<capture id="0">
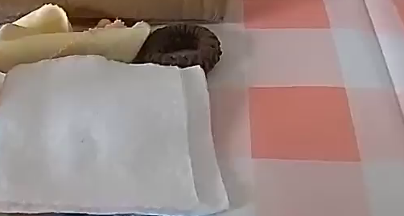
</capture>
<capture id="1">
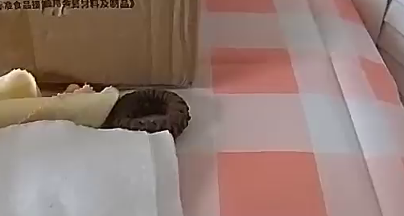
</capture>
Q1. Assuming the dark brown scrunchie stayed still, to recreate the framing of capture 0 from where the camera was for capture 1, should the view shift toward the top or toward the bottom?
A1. toward the bottom

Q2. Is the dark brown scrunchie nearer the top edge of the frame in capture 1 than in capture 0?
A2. no

